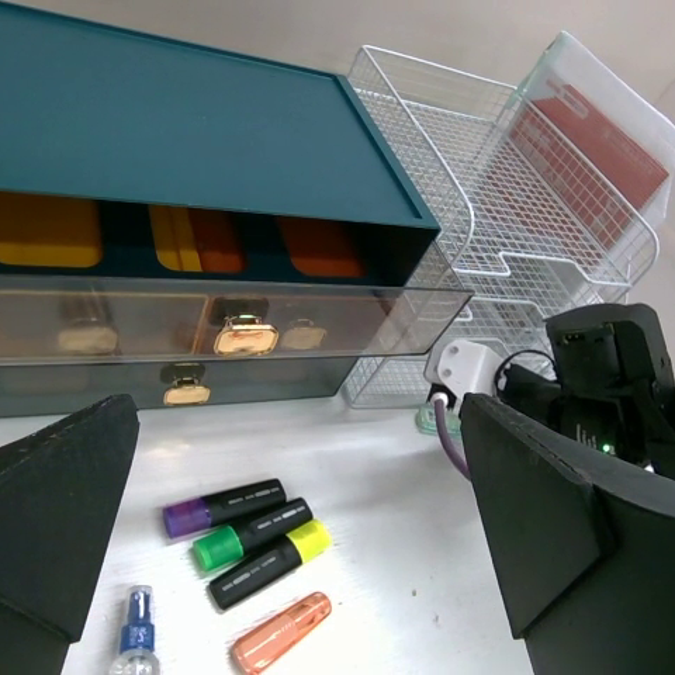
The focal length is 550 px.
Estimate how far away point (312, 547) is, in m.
0.454
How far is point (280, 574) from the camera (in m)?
0.435
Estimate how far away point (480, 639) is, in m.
0.466
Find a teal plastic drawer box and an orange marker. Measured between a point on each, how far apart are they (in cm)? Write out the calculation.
Teal plastic drawer box: at (151, 200), depth ~ 32.5 cm
Orange marker: at (266, 643), depth ~ 39.7 cm
Difference in the image plane ~ 30.8 cm
Depth difference = 39.7 - 32.5 = 7.2 cm
Total distance = sqrt(difference in the image plane**2 + depth difference**2) = sqrt(30.8**2 + 7.2**2) = 31.6 cm
